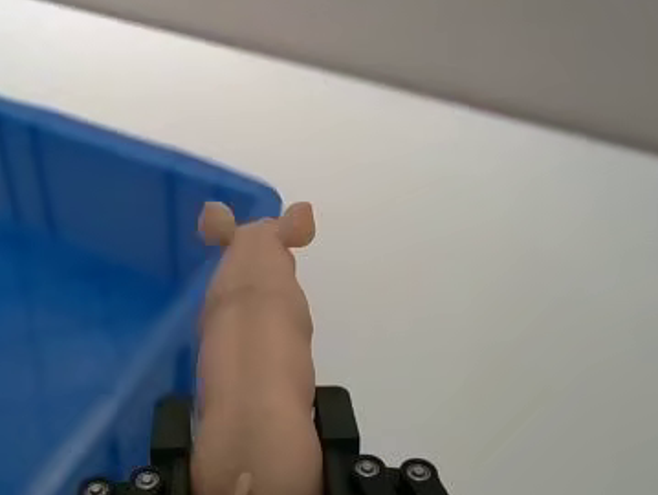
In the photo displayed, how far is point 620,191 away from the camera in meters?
0.447

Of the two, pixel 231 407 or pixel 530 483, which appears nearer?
pixel 231 407

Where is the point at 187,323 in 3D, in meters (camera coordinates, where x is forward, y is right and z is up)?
(0.240, -0.048, -0.026)

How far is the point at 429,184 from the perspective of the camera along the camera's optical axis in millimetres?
435

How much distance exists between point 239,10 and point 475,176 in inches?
8.71

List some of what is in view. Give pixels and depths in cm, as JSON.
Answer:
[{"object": "white table", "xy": [528, 266], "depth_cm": 38.9}, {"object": "blue box", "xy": [79, 186], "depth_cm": 32.7}, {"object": "pale pink pig doll", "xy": [257, 369], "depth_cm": 16.0}]

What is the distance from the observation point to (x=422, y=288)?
369 millimetres

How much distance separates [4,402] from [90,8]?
0.397 meters

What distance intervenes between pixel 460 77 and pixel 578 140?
0.282ft

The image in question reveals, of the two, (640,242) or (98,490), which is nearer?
(98,490)

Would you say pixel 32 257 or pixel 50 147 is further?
pixel 32 257

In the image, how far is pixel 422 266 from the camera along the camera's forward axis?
0.381 meters

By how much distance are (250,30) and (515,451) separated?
1.198 ft

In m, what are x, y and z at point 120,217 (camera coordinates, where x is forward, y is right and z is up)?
(0.329, -0.098, 0.014)

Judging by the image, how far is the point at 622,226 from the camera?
1.385 ft

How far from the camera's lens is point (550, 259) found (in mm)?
395

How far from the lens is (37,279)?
0.332m

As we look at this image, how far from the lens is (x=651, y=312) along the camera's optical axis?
373 mm
